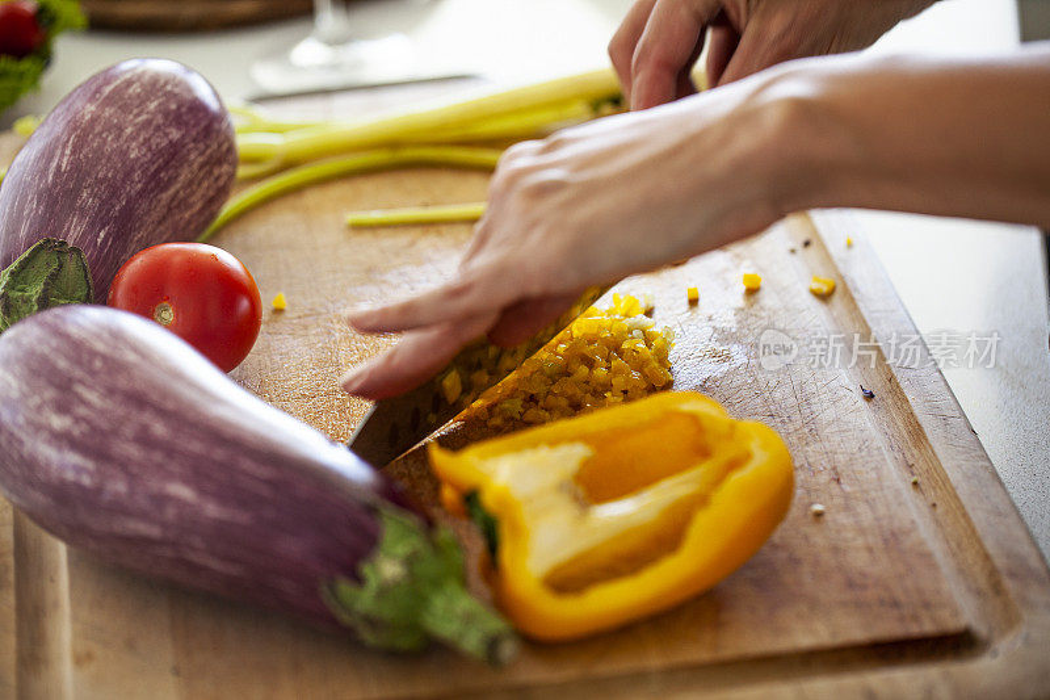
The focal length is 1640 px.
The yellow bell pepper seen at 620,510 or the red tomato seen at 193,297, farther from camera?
red tomato
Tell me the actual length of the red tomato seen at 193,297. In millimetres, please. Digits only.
50
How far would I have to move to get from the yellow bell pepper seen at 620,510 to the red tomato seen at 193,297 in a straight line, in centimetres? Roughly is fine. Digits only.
18
